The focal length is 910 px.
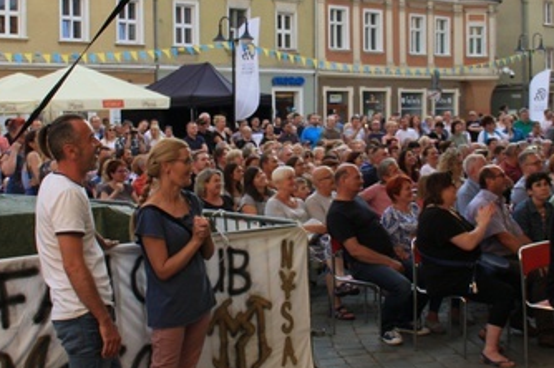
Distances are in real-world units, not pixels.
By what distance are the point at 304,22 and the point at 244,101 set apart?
2079 centimetres

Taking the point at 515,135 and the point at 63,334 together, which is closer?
the point at 63,334

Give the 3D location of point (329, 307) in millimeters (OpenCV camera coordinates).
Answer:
(509, 1201, 8879)

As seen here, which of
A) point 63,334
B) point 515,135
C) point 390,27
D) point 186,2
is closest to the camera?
point 63,334

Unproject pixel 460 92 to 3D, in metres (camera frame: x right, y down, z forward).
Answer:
(9.43, -4.74, 46.75)

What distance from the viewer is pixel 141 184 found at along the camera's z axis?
9689 millimetres

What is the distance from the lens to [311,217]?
912 centimetres

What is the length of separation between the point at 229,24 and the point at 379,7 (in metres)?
10.0

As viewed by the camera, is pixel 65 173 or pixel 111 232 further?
pixel 111 232

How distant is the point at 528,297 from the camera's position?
745 centimetres

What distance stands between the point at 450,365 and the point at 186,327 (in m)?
2.81

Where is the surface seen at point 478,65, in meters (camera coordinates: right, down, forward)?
(10.35, -6.09, 46.66)

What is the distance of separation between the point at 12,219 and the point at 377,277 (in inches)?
133

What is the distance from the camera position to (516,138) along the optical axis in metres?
21.8

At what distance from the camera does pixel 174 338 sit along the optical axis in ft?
16.1

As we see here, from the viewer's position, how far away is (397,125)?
21.0 m

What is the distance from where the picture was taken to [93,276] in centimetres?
444

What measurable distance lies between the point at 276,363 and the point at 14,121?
458 inches

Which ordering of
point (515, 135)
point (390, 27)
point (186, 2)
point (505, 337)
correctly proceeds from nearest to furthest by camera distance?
point (505, 337)
point (515, 135)
point (186, 2)
point (390, 27)

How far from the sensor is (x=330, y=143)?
14.0 meters

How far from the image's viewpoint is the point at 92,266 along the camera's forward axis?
175 inches

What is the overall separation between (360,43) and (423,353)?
34688mm

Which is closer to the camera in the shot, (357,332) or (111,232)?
(111,232)
